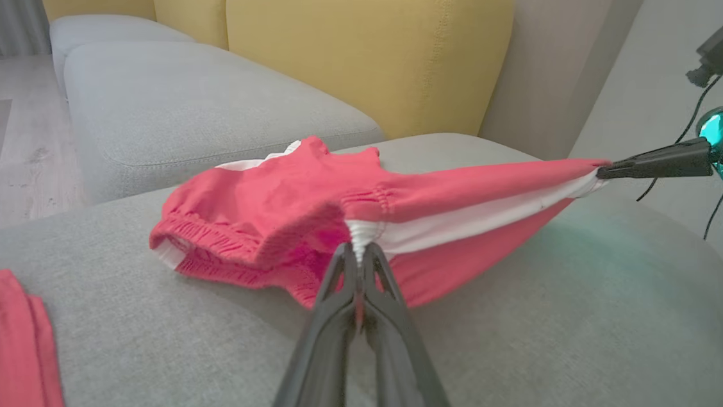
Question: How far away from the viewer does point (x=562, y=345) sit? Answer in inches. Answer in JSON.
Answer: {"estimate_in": 8.1}

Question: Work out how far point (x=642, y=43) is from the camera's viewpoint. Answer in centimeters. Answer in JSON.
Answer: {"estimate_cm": 82.2}

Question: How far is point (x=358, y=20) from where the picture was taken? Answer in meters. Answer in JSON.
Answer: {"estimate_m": 0.790}

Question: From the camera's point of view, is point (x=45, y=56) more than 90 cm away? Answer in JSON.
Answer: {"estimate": true}

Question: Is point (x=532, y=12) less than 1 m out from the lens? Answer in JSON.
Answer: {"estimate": true}

